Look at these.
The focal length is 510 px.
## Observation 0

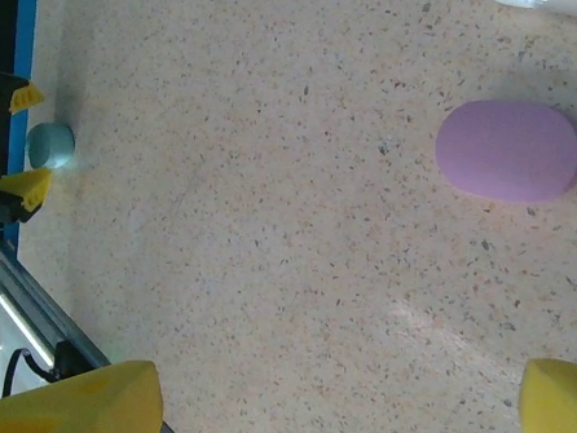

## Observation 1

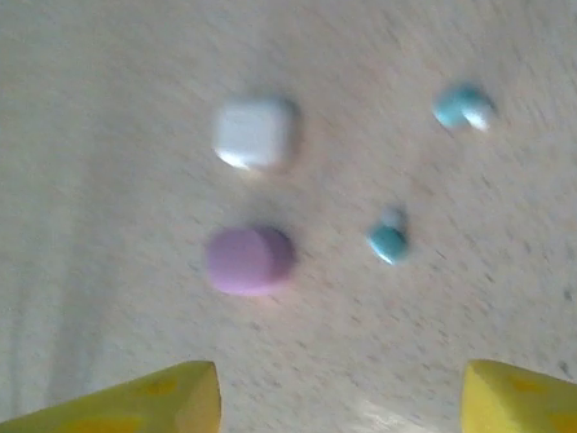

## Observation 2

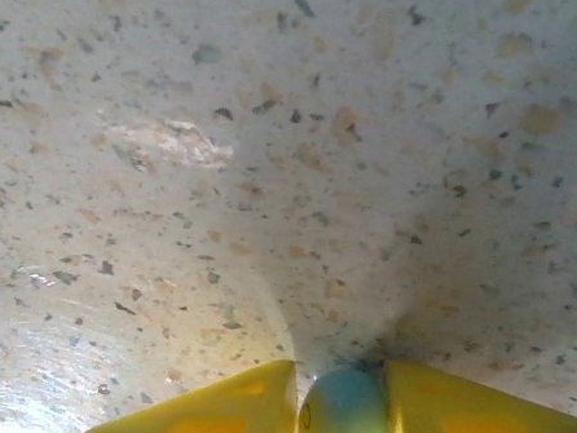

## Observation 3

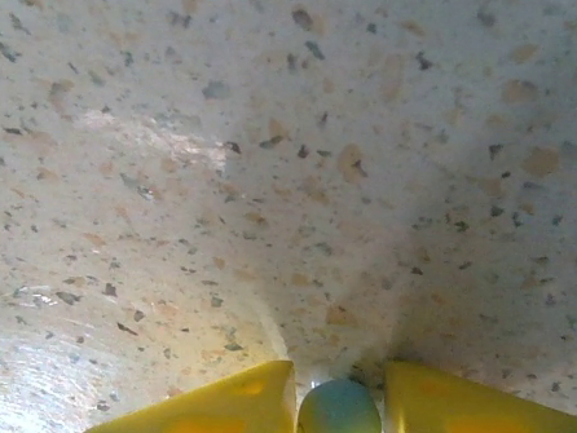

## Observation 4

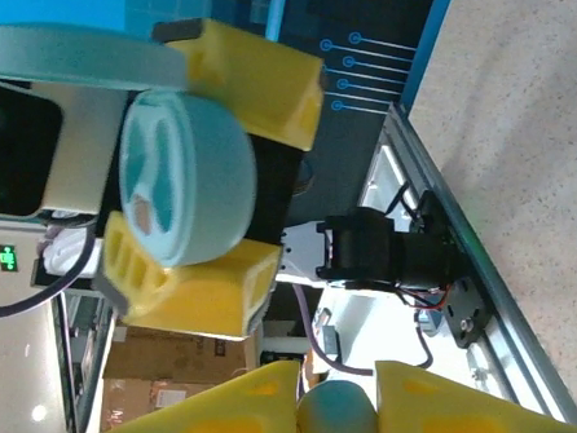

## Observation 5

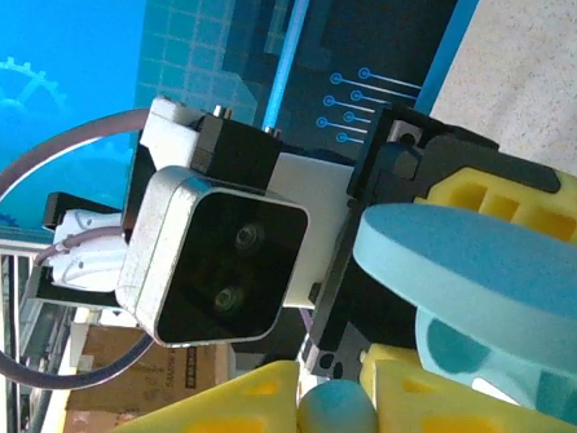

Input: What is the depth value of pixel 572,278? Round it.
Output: 7 cm
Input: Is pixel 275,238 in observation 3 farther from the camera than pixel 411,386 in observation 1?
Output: no
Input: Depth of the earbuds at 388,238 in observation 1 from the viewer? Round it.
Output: 26 cm
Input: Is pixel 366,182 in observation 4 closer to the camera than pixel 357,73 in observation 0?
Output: no
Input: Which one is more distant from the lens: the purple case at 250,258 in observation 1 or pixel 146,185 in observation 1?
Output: pixel 146,185 in observation 1
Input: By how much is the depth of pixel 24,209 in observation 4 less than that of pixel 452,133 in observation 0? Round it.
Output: 4 cm
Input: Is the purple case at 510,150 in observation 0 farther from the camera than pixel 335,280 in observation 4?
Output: no
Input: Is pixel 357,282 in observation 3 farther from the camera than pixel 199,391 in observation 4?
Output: no
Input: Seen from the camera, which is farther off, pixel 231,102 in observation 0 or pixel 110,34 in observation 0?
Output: pixel 110,34 in observation 0
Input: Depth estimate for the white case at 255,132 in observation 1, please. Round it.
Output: 31 cm
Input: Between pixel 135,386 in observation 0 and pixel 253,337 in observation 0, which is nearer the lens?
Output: pixel 135,386 in observation 0
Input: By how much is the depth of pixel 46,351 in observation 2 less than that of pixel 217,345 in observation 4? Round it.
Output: 200 cm
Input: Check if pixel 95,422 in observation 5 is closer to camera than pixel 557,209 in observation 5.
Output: no
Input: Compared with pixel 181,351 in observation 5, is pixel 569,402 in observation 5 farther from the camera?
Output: no
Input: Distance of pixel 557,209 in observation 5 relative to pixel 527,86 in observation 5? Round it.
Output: 46 cm
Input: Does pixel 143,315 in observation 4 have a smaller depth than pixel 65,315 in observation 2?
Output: no
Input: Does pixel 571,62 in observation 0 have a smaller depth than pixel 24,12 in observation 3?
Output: no
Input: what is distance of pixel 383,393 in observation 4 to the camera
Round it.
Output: 8 cm
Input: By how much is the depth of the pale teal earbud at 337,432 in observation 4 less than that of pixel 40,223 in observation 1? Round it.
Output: 48 cm
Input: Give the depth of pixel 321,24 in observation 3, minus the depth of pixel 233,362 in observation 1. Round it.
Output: -30 cm
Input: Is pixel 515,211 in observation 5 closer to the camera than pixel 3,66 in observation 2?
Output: no
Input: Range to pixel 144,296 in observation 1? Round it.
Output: 43 cm
